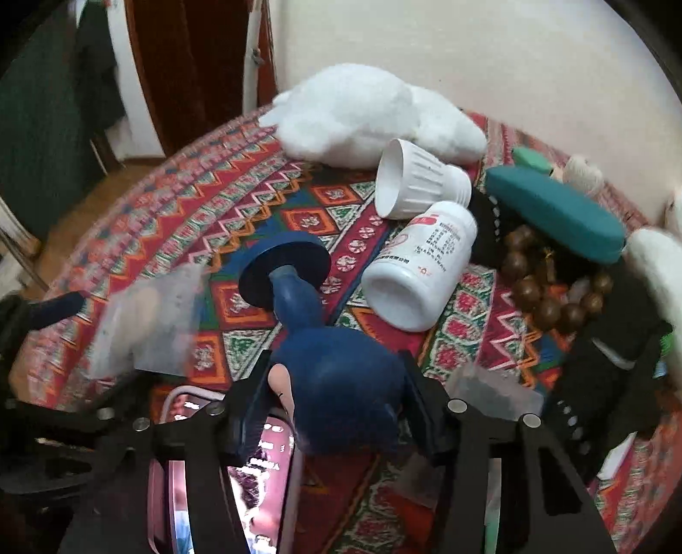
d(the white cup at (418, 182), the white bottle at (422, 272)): 72 mm
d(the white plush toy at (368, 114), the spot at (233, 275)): 157 mm
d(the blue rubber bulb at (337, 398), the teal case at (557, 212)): 173 mm
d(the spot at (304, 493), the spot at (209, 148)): 386 mm
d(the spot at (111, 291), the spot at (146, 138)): 1701 mm
